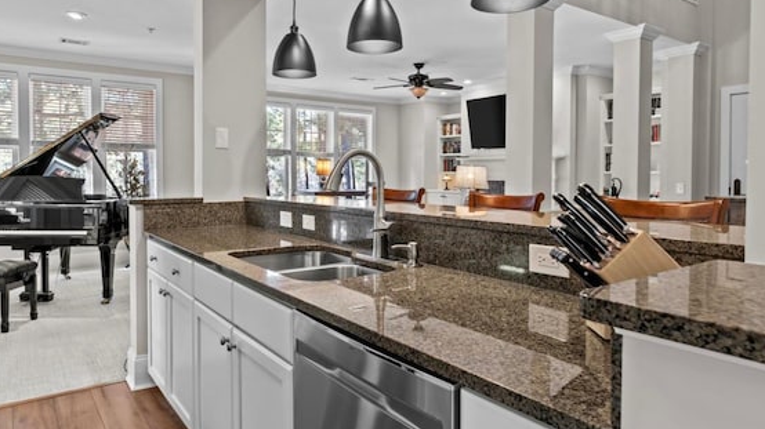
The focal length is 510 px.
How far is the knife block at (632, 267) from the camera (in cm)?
101.5
